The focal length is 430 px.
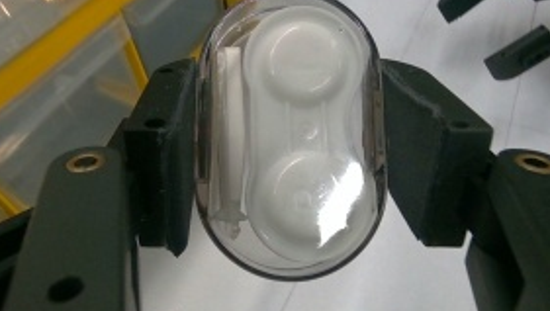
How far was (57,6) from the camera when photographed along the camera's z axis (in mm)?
221

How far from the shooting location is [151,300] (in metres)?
0.25

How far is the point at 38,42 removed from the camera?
21.6cm

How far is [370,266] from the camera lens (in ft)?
0.84

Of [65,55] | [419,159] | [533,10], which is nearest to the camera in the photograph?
[419,159]

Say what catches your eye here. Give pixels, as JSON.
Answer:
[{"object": "small clear oval case", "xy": [290, 132]}]

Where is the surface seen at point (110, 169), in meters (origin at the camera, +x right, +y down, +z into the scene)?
(-0.029, 0.002, 0.075)

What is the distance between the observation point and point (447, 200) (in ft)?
0.29

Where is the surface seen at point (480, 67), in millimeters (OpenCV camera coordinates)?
(172, -74, 359)

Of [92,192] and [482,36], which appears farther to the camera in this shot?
[482,36]

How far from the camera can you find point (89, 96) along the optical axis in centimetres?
26.2

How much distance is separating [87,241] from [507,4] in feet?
1.52

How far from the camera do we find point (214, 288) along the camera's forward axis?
0.25 metres

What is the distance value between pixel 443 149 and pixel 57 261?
0.226ft

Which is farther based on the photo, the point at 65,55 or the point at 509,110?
the point at 509,110

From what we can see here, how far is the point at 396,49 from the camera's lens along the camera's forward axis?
0.38m

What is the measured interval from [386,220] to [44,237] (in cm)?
24.2

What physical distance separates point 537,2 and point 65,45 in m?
0.42
